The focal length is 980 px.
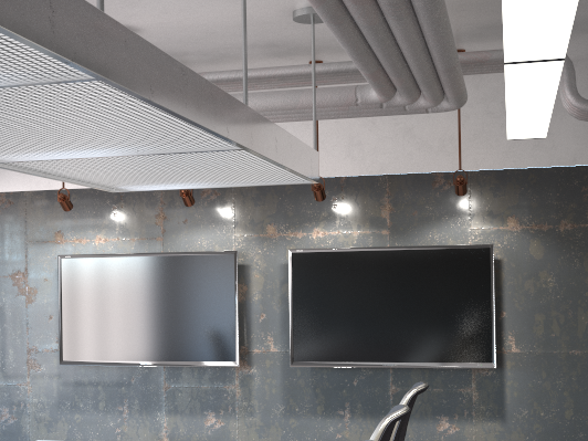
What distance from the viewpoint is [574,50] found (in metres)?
7.38

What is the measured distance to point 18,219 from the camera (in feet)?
28.3

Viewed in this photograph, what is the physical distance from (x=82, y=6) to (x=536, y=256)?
220 inches

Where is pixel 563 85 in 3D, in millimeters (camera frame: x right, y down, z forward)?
(1725, -862, 6460)

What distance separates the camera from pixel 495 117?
780cm

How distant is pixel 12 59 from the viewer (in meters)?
2.69

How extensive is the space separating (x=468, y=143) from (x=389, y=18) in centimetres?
371

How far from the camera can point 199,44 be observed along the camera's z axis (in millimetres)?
6869

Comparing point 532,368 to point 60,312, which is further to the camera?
point 60,312

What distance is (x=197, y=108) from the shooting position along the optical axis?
3722 millimetres

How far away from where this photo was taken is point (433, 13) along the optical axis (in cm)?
420

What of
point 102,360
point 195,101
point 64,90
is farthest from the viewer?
point 102,360

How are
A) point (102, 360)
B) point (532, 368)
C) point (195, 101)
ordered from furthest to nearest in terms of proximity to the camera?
point (102, 360) > point (532, 368) > point (195, 101)

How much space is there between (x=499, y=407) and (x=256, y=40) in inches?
133

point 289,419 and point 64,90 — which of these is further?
point 289,419

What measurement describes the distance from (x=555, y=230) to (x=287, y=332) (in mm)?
2255

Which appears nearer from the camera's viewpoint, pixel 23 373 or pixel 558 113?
pixel 558 113

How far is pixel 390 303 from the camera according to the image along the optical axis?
777 centimetres

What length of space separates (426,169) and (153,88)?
488cm

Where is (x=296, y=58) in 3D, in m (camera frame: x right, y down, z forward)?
(0.02, -1.20, 7.36)

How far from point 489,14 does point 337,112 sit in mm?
1127

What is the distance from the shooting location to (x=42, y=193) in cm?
860

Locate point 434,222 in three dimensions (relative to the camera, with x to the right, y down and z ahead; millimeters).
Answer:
(1114, 21, 7855)
